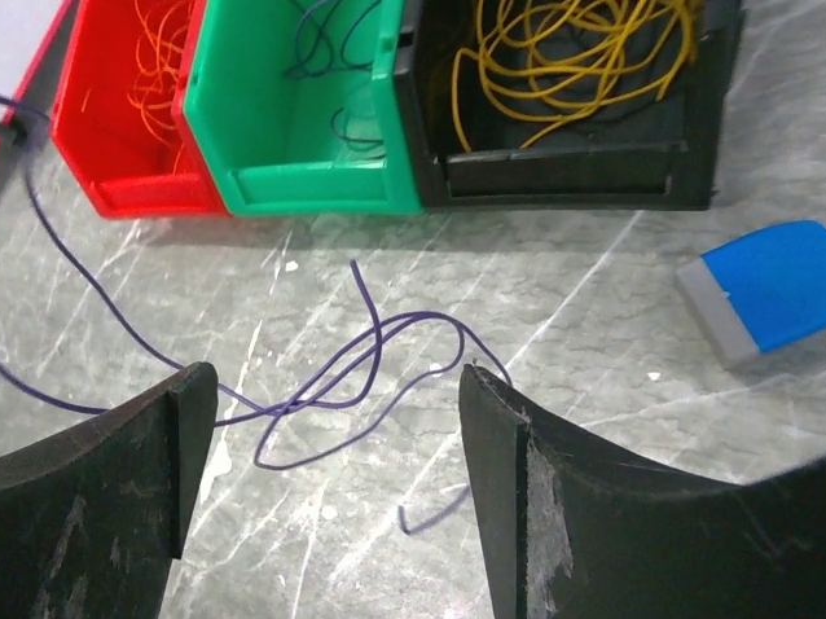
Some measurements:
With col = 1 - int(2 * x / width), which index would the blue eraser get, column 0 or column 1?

Column 0

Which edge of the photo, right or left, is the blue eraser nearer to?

Right

